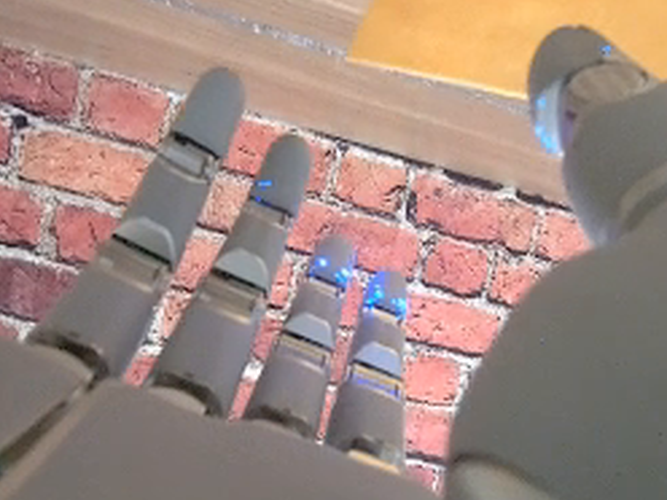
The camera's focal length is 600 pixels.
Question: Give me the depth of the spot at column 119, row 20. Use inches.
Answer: 19.8 inches

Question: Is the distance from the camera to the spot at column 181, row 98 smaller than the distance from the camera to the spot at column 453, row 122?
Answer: no

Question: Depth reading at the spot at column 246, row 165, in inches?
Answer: 28.2 inches

